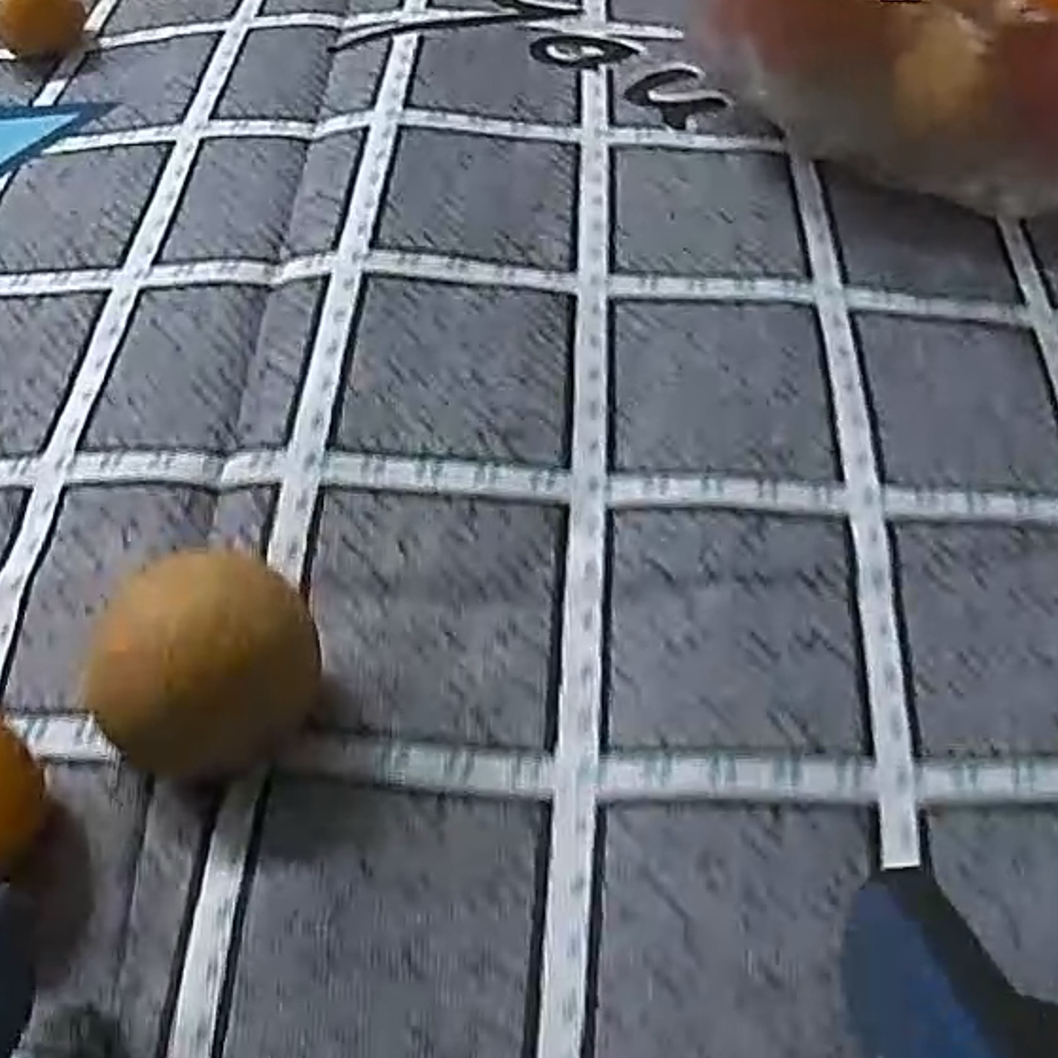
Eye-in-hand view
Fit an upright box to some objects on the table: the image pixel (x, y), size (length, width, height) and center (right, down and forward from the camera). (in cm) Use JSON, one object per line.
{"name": "brown round fruit", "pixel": [203, 663], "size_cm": [2.6, 2.0, 2.2], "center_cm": [-3.6, 1.8, 12.8]}

